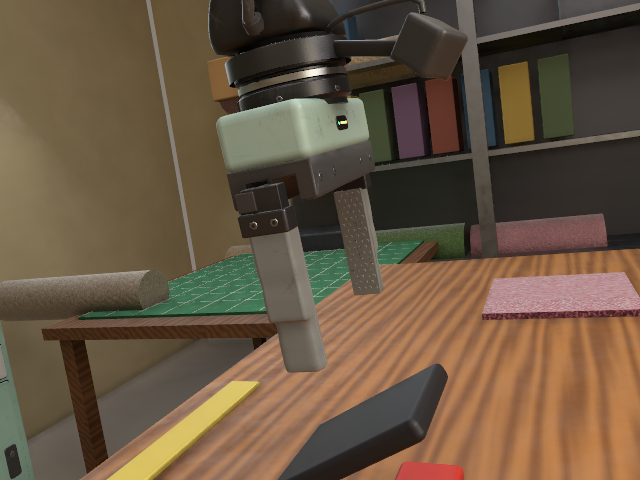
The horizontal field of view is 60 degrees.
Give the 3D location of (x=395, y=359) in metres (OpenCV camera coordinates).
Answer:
(0.118, 0.187, 0.861)

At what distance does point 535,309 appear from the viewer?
974 millimetres

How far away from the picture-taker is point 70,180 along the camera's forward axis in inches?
119.77

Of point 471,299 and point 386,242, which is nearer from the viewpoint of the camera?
point 471,299

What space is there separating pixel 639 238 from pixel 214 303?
1.971 m

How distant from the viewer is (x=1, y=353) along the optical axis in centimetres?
101.0

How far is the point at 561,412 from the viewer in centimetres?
62.4

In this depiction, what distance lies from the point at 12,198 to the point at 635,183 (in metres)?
3.041

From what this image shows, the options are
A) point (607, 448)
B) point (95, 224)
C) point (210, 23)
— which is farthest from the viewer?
point (95, 224)

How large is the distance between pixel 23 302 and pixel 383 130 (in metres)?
1.821

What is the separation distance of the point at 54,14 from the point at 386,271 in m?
2.590

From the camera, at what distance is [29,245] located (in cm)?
277.0

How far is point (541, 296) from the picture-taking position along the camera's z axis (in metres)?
1.048

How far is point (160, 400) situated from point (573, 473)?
2746 millimetres

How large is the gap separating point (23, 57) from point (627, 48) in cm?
297.8

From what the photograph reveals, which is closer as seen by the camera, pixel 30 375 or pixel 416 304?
pixel 416 304

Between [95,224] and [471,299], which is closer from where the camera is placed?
[471,299]

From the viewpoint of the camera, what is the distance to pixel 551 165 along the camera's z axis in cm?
278.7

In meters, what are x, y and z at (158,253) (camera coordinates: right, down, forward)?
(-1.079, 0.090, 3.674)

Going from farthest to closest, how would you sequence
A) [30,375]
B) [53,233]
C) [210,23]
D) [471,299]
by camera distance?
[53,233], [30,375], [471,299], [210,23]

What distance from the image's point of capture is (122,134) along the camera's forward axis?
3449 mm

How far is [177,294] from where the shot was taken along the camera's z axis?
2256 mm

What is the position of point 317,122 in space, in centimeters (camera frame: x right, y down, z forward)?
(-0.1, -5.8, 27.2)
